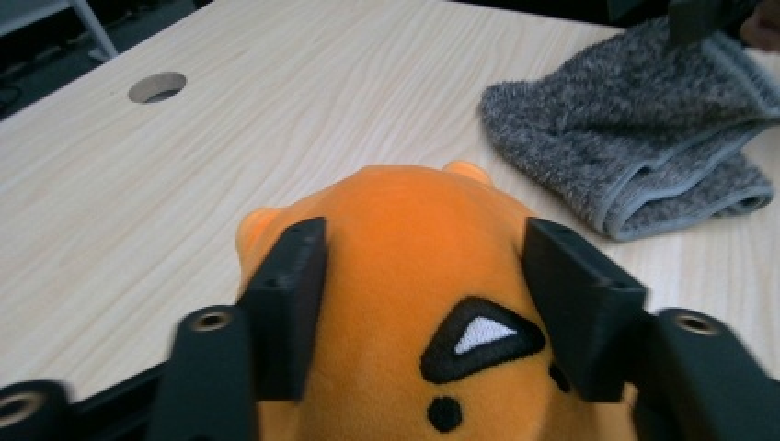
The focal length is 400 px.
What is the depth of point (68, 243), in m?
0.24
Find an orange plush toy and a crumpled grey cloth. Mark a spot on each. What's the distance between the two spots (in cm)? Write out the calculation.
Orange plush toy: pixel (414, 241), depth ≈ 9.1 cm
Crumpled grey cloth: pixel (633, 138), depth ≈ 23.8 cm
Offset in the image plane ≈ 15.1 cm
Depth offset = 23.8 - 9.1 = 14.7 cm
Total distance = √(offset in the image plane² + depth offset²) = √(15.1² + 14.7²) = 21.1 cm
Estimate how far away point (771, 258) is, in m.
0.21
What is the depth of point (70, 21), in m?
1.75
